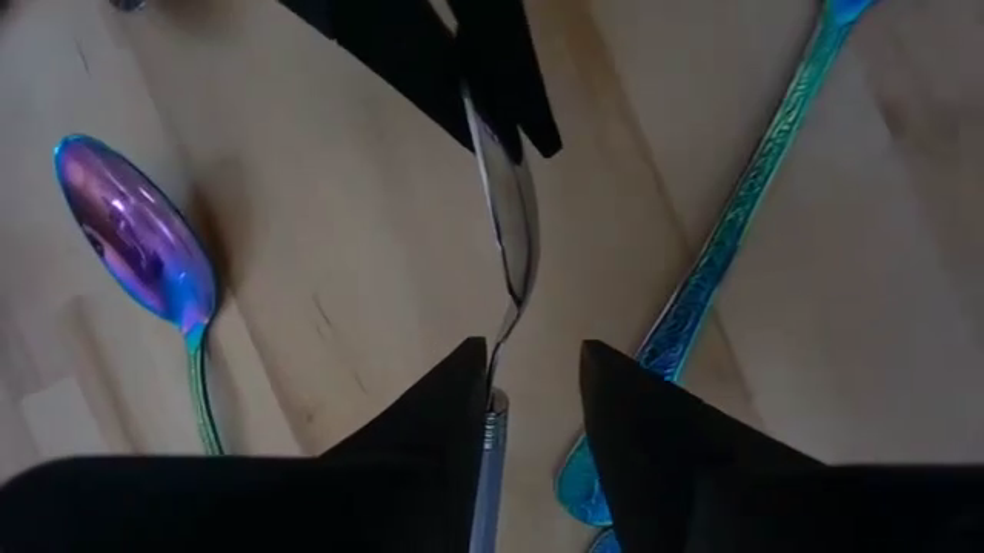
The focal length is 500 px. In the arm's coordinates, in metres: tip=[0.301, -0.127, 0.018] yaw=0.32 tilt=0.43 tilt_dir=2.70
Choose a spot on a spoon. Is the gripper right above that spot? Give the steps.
Spoon: pixel (142, 238)
Spot straight below the gripper: (565, 344)
Gap right in the picture ≈ -0.123 m
Gap up in the picture ≈ 0.030 m
Picture right, in the arm's axes = (cos(yaw), sin(yaw)) = (cos(0.32), sin(0.32)) = (0.949, 0.315)
Picture up, in the arm's axes = (-sin(yaw), cos(yaw)) = (-0.315, 0.949)
Move = gap right * picture right + gap up * picture up = -0.123 * (0.949, 0.315) + 0.030 * (-0.315, 0.949) = (-0.126, -0.010) m
Goal = tip + move = (0.301, -0.127) + (-0.126, -0.010) = (0.175, -0.137) m
Distance to move = sqrt((-0.126)^2 + (-0.010)^2) = 0.126 m
Lined up (within 0.02 m)? 0.126 >= 0.02, so no
